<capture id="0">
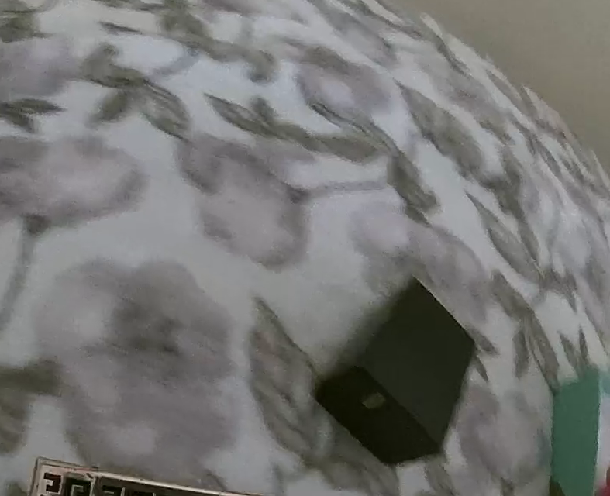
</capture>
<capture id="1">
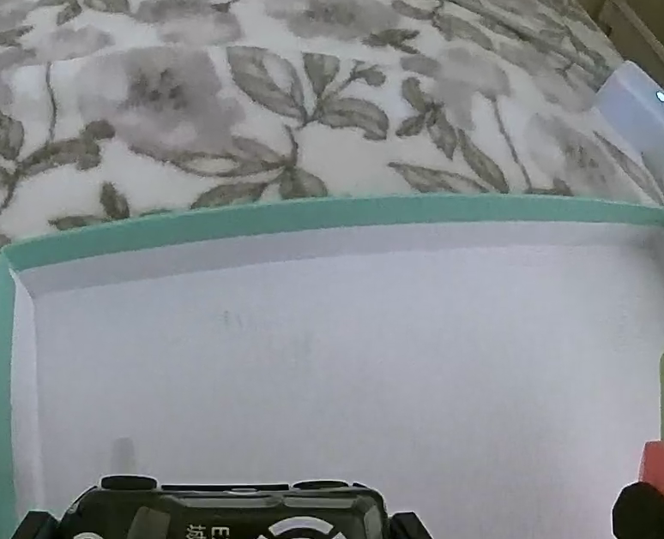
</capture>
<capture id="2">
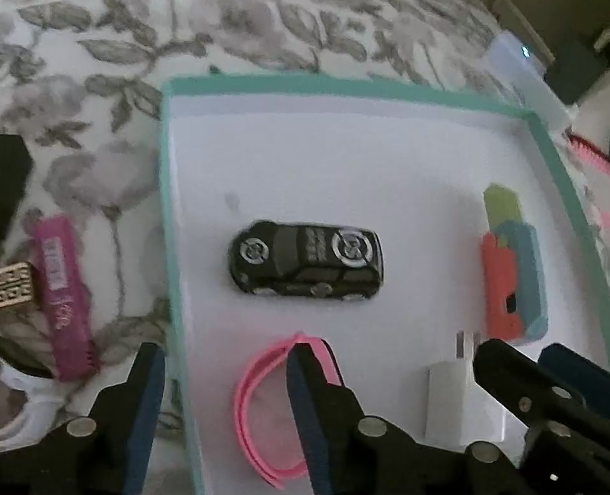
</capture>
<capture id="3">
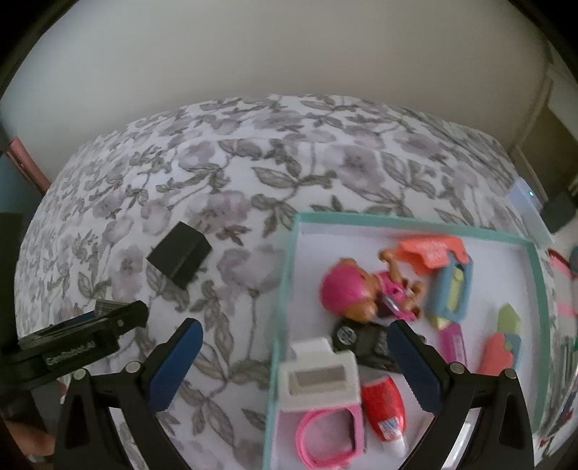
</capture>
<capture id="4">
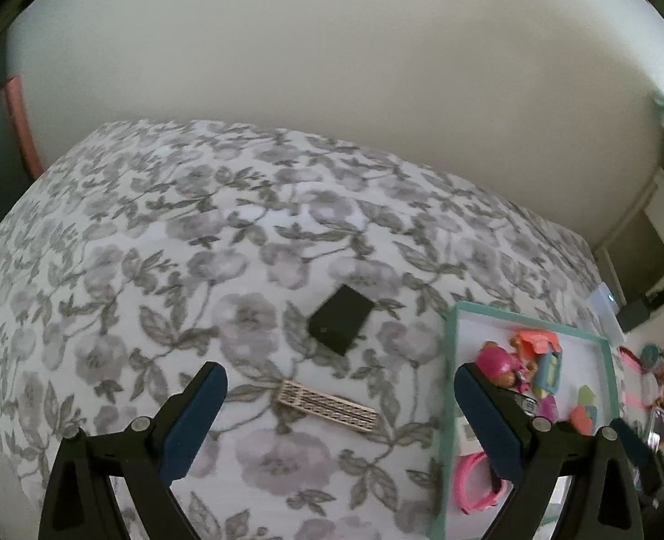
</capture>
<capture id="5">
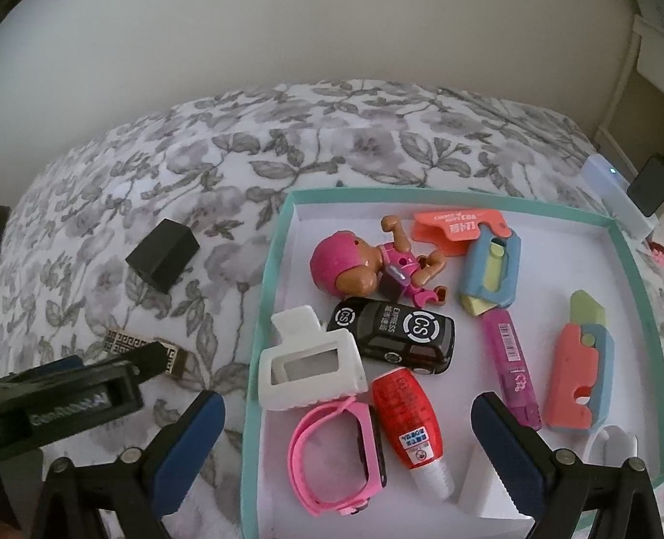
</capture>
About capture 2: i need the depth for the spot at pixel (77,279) From the lens, the spot at pixel (77,279) is about 6.2 inches away.
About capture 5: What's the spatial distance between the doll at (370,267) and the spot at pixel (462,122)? From the doll at (370,267) to the spot at pixel (462,122) it is 10.5 inches.
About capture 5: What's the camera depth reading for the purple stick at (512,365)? Relative to the camera, the purple stick at (512,365) sits at a depth of 5.4 inches.
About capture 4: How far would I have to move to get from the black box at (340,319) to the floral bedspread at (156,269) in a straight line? Between the black box at (340,319) and the floral bedspread at (156,269), the distance is 8.2 inches.
